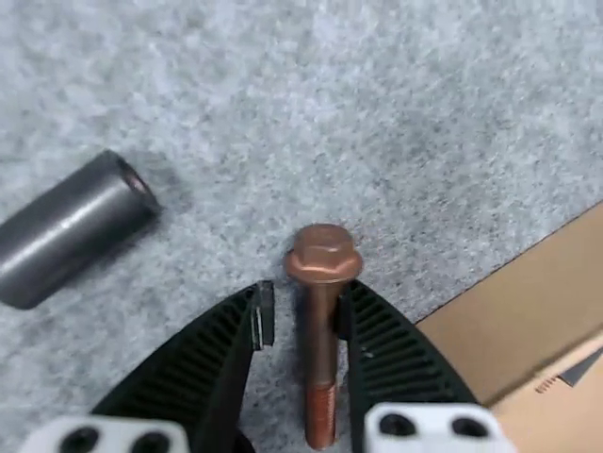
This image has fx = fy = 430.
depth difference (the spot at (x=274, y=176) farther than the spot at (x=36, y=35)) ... 0.8 inches
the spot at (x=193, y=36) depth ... 3.7 inches
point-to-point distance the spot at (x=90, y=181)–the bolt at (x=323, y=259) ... 2.1 inches
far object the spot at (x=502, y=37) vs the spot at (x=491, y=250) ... The spot at (x=491, y=250)
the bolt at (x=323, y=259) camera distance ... 4.0 inches
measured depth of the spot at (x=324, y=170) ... 4.3 inches
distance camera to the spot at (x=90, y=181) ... 3.3 inches
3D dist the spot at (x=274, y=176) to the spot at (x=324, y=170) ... 0.5 inches
